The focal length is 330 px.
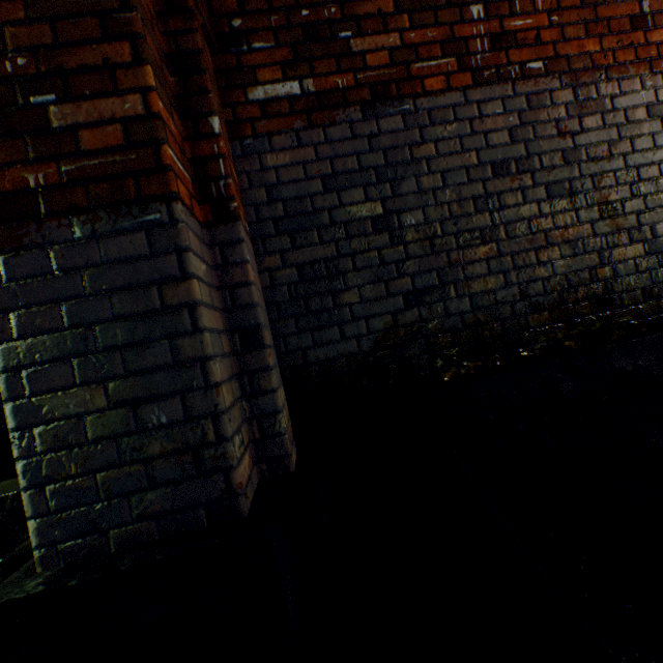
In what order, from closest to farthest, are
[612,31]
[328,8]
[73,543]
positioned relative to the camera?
[73,543] → [328,8] → [612,31]

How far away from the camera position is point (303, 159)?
1.86 m

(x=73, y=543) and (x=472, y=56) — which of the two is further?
(x=472, y=56)

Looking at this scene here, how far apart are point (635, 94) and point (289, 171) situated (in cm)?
223

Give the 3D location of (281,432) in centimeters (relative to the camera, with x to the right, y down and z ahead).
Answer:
(-21, 43, 140)

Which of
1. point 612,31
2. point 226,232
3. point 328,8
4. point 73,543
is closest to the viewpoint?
point 73,543

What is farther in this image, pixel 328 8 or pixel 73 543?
pixel 328 8

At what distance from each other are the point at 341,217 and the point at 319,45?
38.2 inches

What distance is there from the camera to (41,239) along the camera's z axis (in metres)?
1.08

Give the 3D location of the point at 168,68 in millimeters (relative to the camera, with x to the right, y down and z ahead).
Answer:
(-693, -1116, 1408)

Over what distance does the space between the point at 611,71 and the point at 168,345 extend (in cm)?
298

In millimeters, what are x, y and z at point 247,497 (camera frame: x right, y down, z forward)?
(-292, 575, 1146)

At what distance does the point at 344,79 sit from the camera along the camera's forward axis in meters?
1.88

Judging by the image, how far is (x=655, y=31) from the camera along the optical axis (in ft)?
6.84

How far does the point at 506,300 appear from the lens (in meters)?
1.96

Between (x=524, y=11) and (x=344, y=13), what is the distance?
1.10 metres

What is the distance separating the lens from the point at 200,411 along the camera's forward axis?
1.10 meters

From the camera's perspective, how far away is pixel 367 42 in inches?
74.5

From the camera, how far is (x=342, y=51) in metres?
1.88

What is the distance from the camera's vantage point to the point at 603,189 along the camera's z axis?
204cm

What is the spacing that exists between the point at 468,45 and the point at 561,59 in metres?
0.60

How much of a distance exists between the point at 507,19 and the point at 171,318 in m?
2.57
